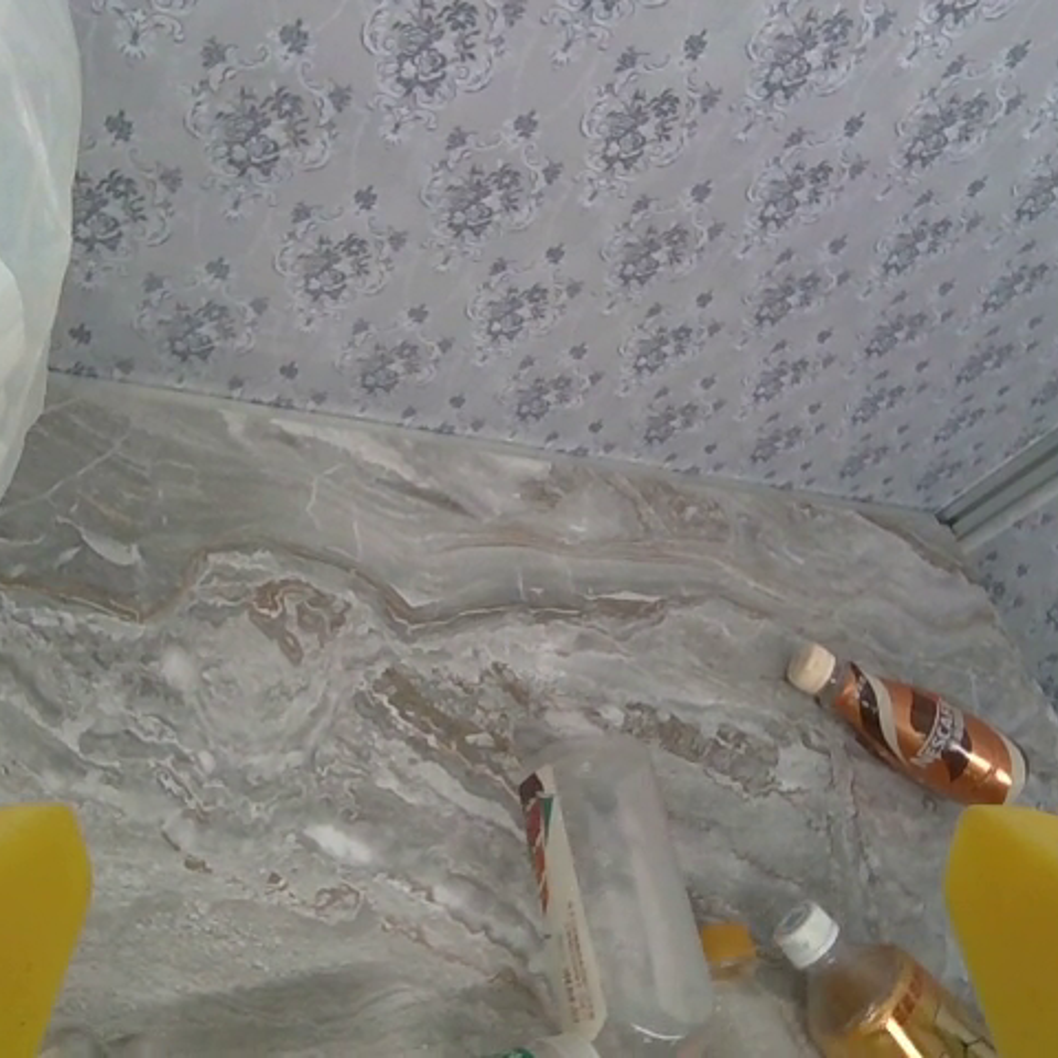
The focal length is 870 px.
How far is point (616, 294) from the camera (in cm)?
53.3
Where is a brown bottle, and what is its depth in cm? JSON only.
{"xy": [911, 728], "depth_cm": 57.4}
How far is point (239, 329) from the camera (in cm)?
49.0
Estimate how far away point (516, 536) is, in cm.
56.1
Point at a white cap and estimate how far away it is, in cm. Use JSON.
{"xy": [807, 931], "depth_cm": 45.5}
